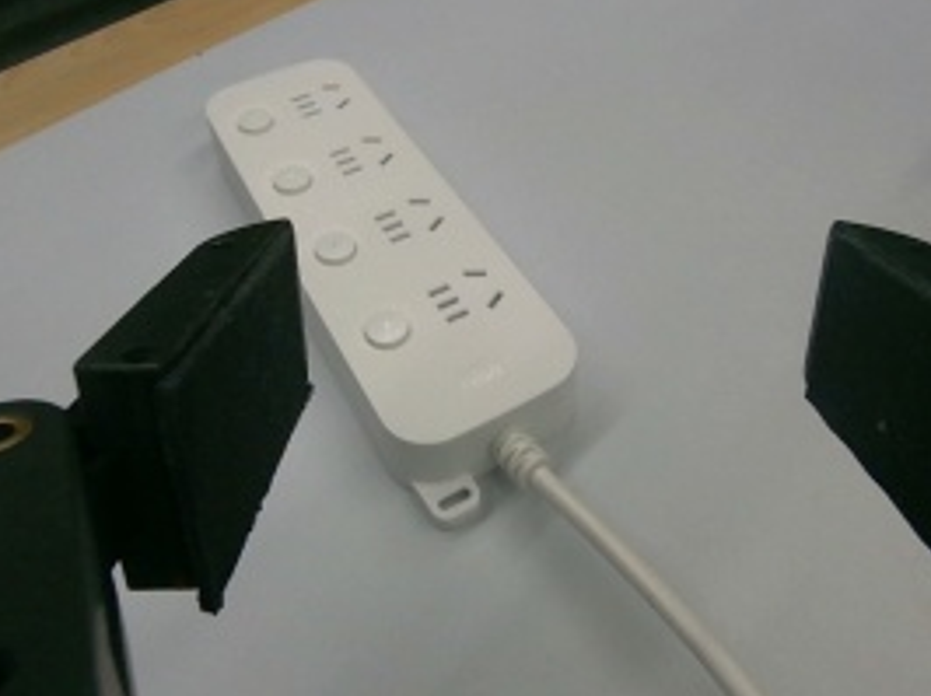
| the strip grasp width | 0.07 m |
